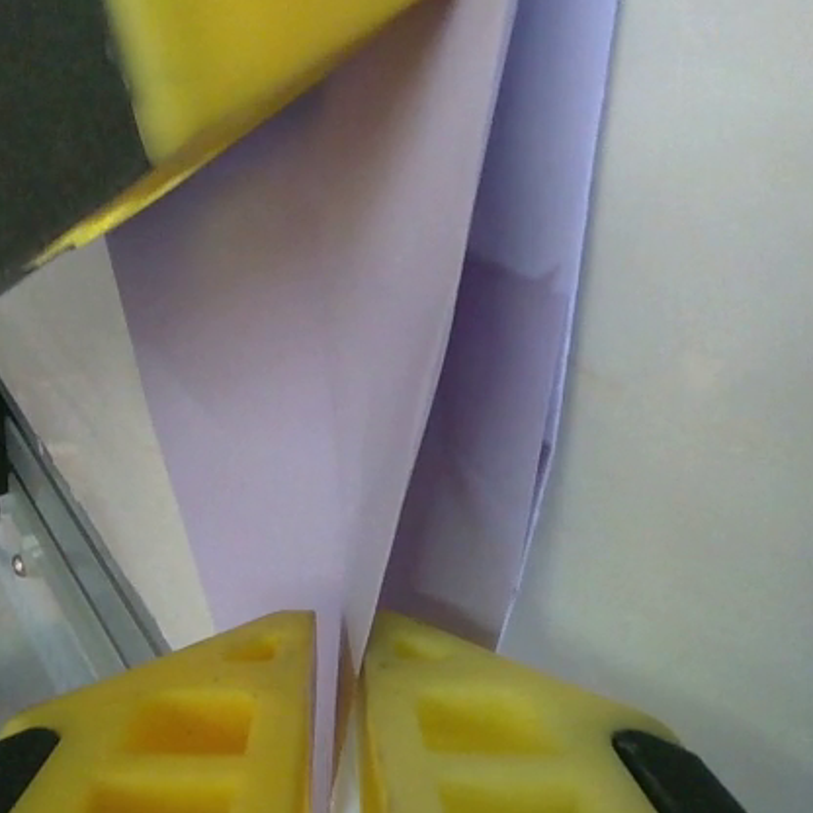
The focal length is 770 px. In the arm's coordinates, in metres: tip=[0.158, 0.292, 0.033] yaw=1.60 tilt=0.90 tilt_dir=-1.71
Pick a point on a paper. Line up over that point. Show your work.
Paper: pixel (290, 333)
Where the gripper would land: (469, 574)
Gap right in the picture ≈ -0.043 m
Gap up in the picture ≈ 0.025 m
Picture right, in the arm's axes = (cos(yaw), sin(yaw)) = (cos(1.60), sin(1.60)) = (-0.029, 1.000)
Picture up, in the arm's axes = (-sin(yaw), cos(yaw)) = (-1.000, -0.029)
Move = gap right × picture right + gap up × picture up = -0.043 × (-0.029, 1.000) + 0.025 × (-1.000, -0.029) = (-0.024, -0.044) m
New position = tip + move = (0.158, 0.292) + (-0.024, -0.044) = (0.134, 0.248) m
Length of the move = √((-0.024)² + (-0.044)²) = 0.050 m
Already lined up (within 0.02 m)? 0.050 ≥ 0.02, so no
